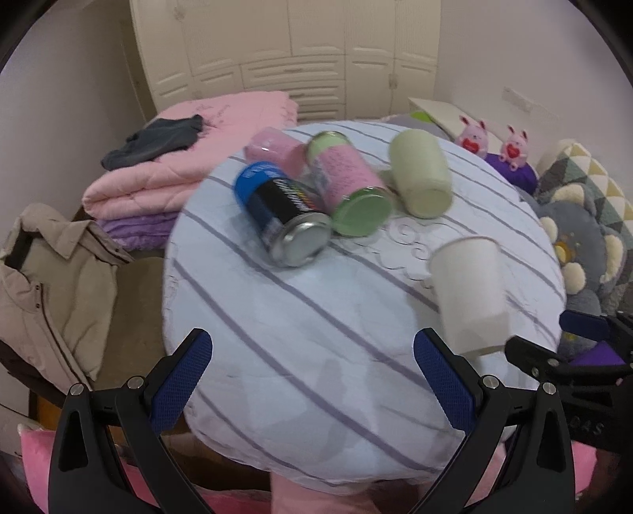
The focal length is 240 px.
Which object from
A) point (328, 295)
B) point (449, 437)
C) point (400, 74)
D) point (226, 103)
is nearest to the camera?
point (449, 437)

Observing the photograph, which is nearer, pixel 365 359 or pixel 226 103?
pixel 365 359

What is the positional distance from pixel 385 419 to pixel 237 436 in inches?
4.43

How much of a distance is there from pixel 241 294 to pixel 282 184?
0.360 ft

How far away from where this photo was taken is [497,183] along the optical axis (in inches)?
12.30

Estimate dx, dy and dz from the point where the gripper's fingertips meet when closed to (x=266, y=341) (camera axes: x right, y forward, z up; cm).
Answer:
(-3.6, 5.7, -3.1)

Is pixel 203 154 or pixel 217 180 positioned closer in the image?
pixel 217 180

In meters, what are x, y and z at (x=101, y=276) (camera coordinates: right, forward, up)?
(-0.629, 0.529, -0.050)

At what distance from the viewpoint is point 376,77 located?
4.822ft

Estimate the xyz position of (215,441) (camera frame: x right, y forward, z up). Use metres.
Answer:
(-0.078, 0.146, -0.148)

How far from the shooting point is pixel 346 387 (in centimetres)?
16.3

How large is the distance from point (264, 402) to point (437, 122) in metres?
1.47

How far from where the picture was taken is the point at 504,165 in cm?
60.0

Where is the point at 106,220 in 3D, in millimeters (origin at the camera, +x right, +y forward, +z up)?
(-925, 802, 177)

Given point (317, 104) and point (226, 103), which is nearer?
point (226, 103)

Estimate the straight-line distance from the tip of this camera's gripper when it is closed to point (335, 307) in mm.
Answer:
78

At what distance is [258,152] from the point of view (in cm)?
29.3

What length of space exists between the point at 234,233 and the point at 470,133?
71.4cm

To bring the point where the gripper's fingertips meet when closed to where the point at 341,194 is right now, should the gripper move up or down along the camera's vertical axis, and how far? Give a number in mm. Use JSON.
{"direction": "up", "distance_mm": 95}

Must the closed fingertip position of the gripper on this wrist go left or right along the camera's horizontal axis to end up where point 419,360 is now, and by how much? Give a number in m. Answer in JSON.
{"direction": "right", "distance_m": 0.052}

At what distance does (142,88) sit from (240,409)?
12.616 ft

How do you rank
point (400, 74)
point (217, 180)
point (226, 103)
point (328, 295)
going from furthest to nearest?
point (400, 74)
point (226, 103)
point (217, 180)
point (328, 295)

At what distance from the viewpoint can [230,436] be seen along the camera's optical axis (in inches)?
5.73

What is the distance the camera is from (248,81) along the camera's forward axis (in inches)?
56.94

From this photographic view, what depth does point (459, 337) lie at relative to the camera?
145 millimetres

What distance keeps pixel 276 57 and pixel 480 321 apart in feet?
6.47

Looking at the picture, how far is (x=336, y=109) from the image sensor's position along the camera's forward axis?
1.69 metres
